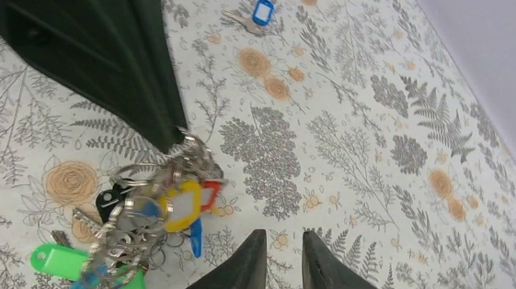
**Question:** Were the green tag at 56,260 moved across to the gripper's other side, would it appear left of the gripper in the image?
**Answer:** No

**Question:** If a crop mistakenly cut the green tag at 56,260 out of the photo, which half was removed, right or left?
**Answer:** Left

**Question:** If depth is the z coordinate along the optical axis, pointing away from the lens, is the depth of the blue tag at 265,7 higher than that of the yellow-tagged key at 183,195?
**Answer:** Yes

**Question:** If the gripper must move away from the yellow-tagged key at 183,195, should it shift right or left in this view?
**Answer:** Right

**Question:** From the camera's viewpoint, on which side of the blue tag at 265,7 is the yellow-tagged key at 183,195 located: right or left?
**Answer:** Left

